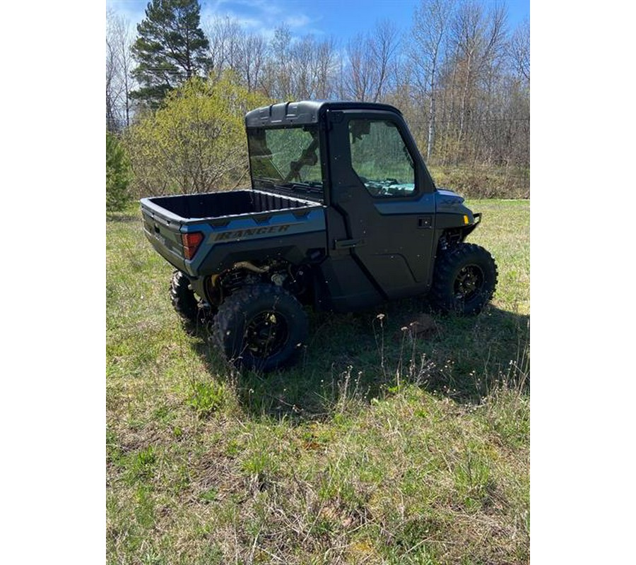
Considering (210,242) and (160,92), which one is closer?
(210,242)

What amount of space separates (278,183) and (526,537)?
11.2ft

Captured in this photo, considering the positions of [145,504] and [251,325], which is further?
[251,325]

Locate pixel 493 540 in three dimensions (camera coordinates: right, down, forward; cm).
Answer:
(76, 112, 226)

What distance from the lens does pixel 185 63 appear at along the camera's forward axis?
17156 mm

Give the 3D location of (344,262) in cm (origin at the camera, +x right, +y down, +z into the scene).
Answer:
(21, -16, 408)

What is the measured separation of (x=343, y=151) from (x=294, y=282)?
1.11m

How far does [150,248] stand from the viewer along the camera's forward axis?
8.44 m

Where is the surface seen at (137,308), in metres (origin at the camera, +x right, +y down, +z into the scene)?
(-1.86, 0.27, 5.38)

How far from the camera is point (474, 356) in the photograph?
13.4ft

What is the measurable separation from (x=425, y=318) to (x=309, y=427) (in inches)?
71.4

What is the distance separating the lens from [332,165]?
12.8ft

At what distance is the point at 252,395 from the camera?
3.50 m

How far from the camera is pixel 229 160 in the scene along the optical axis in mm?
13188

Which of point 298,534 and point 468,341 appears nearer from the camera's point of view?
point 298,534

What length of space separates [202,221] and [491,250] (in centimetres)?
559

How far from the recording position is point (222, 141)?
12828mm

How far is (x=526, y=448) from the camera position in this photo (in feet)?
9.47

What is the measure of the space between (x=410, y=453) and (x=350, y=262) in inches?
66.7

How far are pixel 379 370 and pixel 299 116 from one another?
205 cm

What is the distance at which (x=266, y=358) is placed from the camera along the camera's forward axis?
3803mm

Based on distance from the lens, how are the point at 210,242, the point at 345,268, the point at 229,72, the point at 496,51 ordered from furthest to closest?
the point at 496,51 → the point at 229,72 → the point at 345,268 → the point at 210,242

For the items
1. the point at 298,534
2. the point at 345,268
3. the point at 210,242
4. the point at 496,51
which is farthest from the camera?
the point at 496,51
